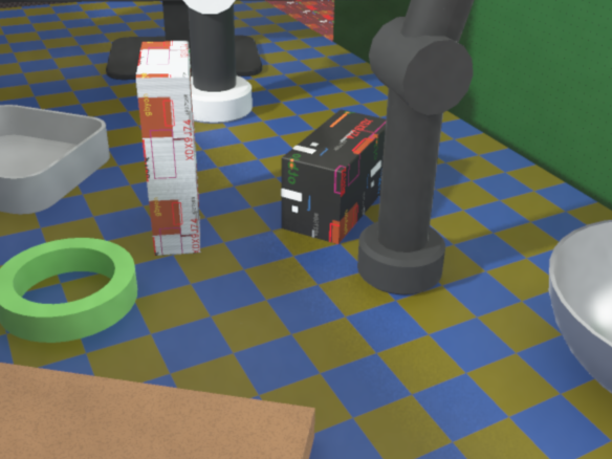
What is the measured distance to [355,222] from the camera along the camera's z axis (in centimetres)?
69.9

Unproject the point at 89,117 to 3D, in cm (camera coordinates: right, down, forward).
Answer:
(-23.8, -12.3, 80.9)

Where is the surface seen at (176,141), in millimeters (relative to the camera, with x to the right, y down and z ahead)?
(-105, -72, 596)

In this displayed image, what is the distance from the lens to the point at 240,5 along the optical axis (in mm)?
1361

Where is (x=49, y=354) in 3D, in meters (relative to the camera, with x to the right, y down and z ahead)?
(-0.186, 0.091, 0.542)

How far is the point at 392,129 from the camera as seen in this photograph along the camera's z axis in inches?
21.64

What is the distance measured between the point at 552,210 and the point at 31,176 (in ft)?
1.679

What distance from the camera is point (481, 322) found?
577 millimetres

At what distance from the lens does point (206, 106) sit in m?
0.881

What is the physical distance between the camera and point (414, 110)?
0.531 metres

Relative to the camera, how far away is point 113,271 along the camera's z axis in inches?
24.03

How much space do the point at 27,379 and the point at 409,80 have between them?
12.70 inches

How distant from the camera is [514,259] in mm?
653

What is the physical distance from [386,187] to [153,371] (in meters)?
0.225

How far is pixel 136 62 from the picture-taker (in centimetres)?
105.0
